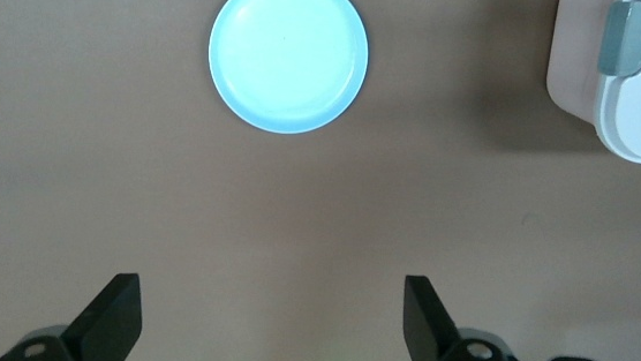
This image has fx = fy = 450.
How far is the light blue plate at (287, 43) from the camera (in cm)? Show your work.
True span ≈ 18.6 cm
Edges: (209, 53), (367, 53)
Apparent span = 367 - 209 = 158 px
Distance from the camera = focal length * true span / apparent span = 450 * 18.6 / 158 = 53.0 cm
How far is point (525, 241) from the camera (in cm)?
62.3
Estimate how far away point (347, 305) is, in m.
0.64
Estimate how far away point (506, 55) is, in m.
0.55
